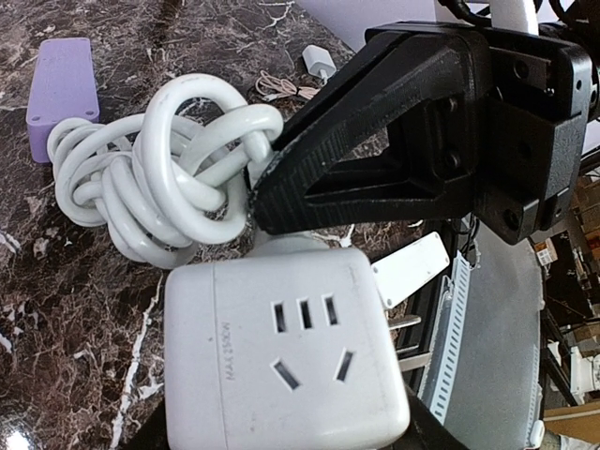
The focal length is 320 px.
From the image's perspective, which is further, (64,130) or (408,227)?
(408,227)

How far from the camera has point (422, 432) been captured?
0.063 meters

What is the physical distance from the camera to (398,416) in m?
0.062

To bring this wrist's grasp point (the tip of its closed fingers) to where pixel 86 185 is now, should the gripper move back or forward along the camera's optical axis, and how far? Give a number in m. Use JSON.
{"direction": "forward", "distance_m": 0.035}

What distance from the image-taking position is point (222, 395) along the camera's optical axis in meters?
0.064

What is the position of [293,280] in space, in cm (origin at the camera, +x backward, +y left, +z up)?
(-8.1, -0.1, -1.4)

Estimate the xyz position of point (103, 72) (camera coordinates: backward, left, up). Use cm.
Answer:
(-26.3, 19.1, 15.6)

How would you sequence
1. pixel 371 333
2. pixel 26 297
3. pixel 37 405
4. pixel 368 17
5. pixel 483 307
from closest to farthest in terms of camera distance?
pixel 371 333, pixel 37 405, pixel 26 297, pixel 483 307, pixel 368 17

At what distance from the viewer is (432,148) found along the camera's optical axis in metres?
0.101

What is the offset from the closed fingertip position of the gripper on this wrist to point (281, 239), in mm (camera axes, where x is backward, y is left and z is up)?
(-11, 6, 50)

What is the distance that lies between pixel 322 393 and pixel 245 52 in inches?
16.85

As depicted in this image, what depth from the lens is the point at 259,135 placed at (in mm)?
94

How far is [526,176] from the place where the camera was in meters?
0.084

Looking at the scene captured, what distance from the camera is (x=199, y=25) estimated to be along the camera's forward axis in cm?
36.3

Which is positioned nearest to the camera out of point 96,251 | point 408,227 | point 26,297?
point 26,297

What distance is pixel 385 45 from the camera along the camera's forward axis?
96 millimetres

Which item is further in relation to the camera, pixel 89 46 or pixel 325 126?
pixel 89 46

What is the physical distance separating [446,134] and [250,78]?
0.331 metres

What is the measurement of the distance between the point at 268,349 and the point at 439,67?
8.8cm

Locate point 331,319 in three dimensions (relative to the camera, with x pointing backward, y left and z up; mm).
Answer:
(-75, -10, -22)

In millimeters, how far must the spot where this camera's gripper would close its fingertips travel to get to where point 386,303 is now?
233

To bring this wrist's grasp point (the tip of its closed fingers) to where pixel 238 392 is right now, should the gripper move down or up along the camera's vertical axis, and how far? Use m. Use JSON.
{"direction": "up", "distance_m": 0.017}

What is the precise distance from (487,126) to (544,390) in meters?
0.804

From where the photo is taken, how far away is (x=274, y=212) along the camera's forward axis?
97 mm

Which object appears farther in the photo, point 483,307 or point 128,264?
point 483,307

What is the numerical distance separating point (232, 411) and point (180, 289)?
3.3 cm

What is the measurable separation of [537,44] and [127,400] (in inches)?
11.10
